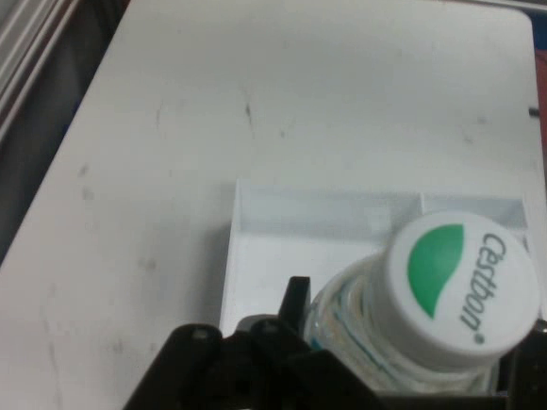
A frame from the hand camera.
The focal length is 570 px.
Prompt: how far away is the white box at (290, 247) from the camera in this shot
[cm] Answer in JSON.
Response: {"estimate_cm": 63.0}

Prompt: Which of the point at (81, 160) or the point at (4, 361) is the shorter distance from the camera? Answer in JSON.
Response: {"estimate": "point at (4, 361)"}

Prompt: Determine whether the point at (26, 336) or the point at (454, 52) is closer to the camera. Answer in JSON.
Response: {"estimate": "point at (26, 336)"}

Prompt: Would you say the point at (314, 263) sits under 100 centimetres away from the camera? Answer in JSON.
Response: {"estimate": true}

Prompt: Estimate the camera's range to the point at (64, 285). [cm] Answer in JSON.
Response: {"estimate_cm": 60.9}

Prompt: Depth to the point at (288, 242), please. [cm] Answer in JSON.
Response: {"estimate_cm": 63.3}

